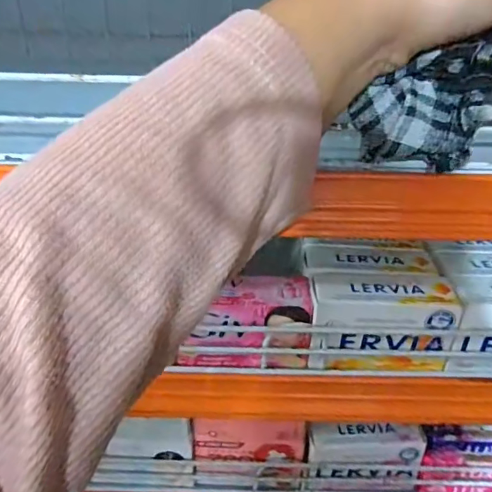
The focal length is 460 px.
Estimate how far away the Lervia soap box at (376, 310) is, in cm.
32.0
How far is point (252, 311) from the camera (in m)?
0.307
